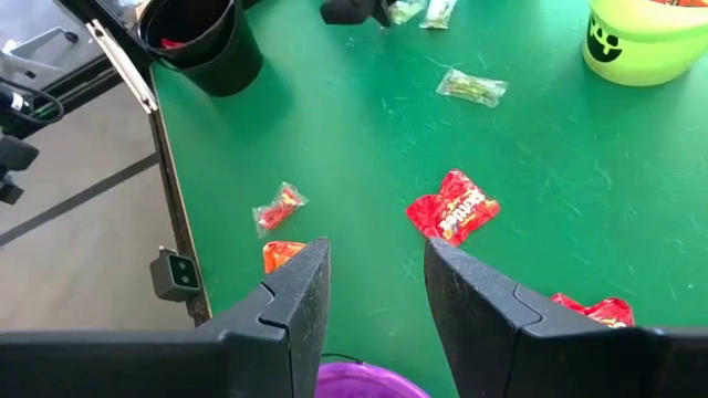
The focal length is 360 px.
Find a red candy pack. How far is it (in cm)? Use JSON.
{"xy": [446, 215], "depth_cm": 38.7}
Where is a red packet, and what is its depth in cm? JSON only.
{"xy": [611, 311], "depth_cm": 31.5}
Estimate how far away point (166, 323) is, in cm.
136.0
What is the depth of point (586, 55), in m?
0.421
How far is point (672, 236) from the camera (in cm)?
33.4
